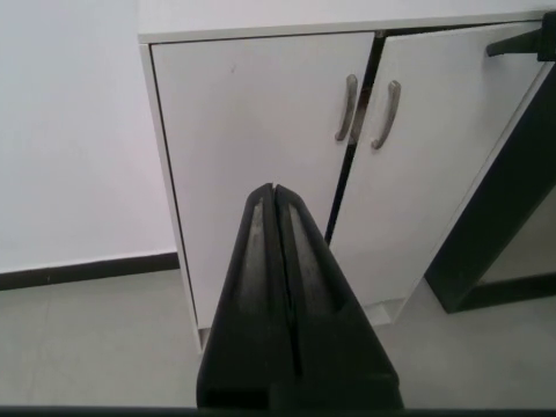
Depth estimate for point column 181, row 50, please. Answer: 364 millimetres
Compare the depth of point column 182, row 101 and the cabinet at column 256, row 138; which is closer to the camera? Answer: Point column 182, row 101
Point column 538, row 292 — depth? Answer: 1050 millimetres
